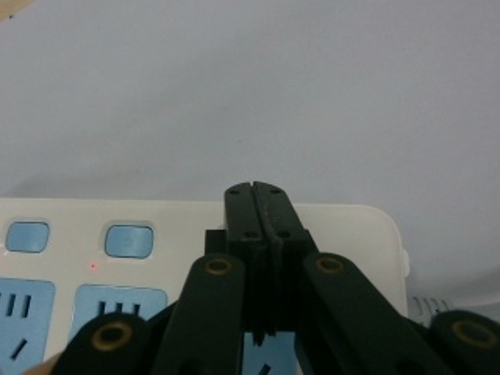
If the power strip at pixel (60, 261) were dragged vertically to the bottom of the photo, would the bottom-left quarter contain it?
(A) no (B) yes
(B)
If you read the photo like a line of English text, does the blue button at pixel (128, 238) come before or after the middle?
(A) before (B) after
(A)
